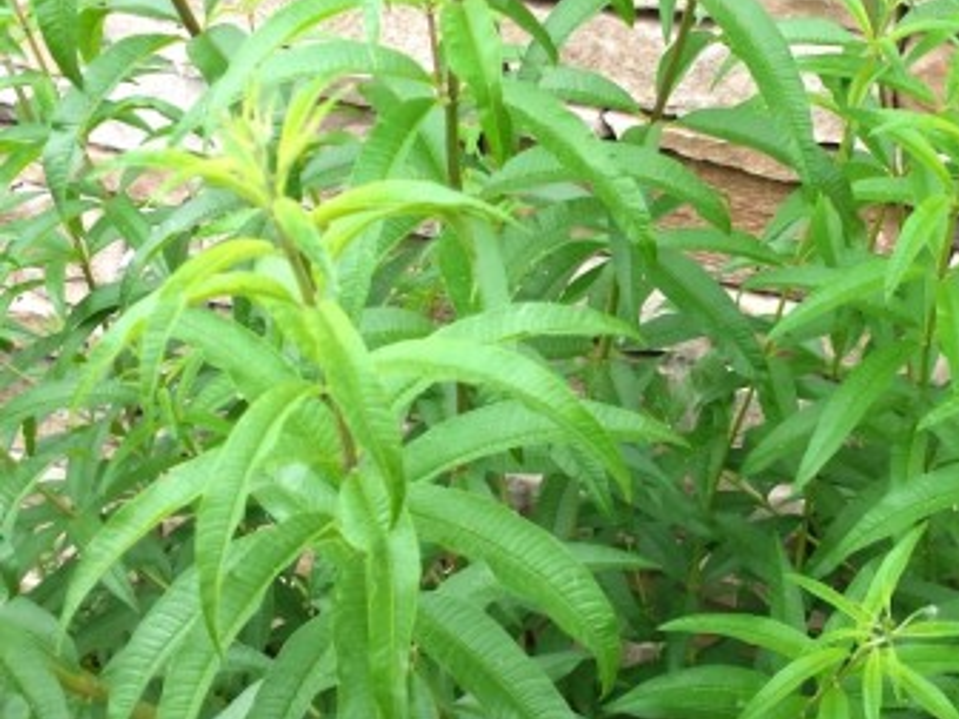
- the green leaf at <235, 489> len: 0.09m
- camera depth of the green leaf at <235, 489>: 0.96m
